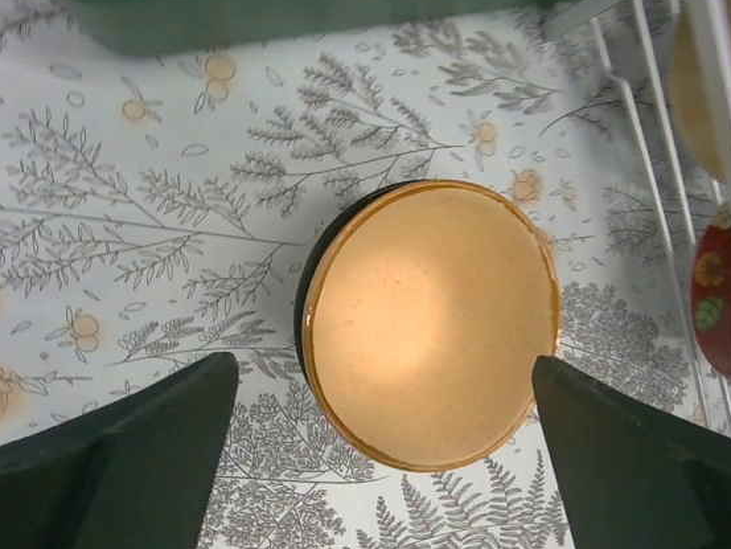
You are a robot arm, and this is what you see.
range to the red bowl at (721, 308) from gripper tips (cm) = 21
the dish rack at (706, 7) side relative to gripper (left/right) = right
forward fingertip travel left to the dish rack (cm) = 14
